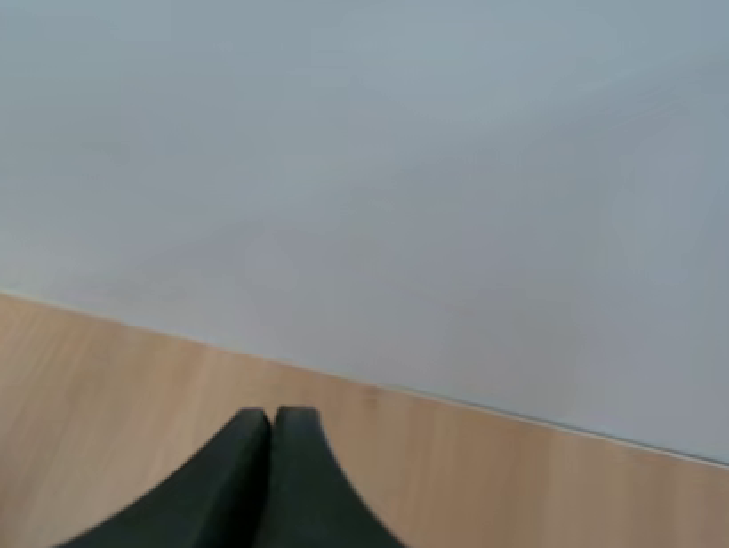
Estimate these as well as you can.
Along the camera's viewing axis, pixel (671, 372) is 38.9 cm out.
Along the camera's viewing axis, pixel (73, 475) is 49.6 cm out.
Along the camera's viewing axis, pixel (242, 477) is 9.1 cm out.
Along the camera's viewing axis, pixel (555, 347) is 39.9 cm out.
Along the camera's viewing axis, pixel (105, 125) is 33.0 cm out.
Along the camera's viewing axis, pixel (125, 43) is 27.9 cm out.
